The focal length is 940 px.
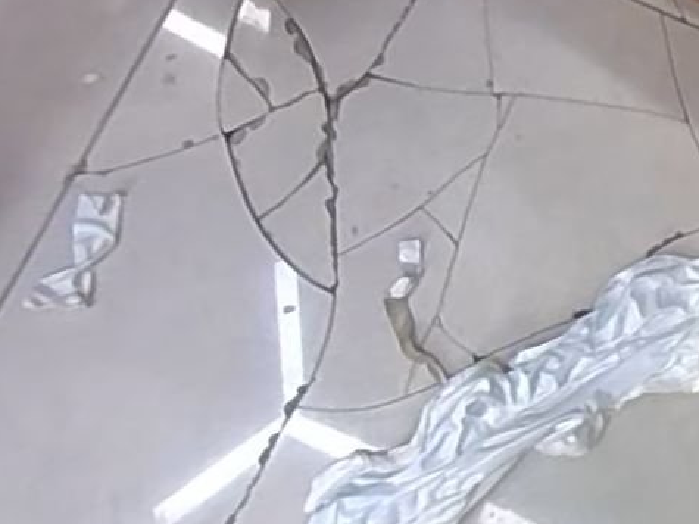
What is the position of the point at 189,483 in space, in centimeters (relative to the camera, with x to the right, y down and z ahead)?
(-8.4, 12.1, 57.0)

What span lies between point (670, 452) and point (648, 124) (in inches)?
7.65

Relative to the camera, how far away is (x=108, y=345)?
0.60 meters

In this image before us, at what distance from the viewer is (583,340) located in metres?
0.52

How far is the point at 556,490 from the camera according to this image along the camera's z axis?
1.766 feet

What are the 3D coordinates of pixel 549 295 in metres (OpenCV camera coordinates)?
(0.117, 0.020, 0.545)

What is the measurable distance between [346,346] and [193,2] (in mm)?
236

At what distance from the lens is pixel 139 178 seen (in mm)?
604

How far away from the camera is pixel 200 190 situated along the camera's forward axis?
596mm

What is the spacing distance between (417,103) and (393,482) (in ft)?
0.72

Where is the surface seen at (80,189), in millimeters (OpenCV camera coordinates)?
(-155, -46, 607)

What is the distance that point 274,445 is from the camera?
573 mm

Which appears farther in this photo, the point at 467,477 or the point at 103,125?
the point at 103,125

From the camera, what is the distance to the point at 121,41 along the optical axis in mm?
614

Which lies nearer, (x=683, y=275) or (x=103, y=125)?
(x=683, y=275)

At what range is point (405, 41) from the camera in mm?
582

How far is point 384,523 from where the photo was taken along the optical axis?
529 mm

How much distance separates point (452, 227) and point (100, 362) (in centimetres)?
21.9

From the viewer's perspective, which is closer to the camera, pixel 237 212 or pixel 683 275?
pixel 683 275

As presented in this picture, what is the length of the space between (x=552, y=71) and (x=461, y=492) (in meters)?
0.25

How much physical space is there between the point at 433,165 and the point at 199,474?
0.22m
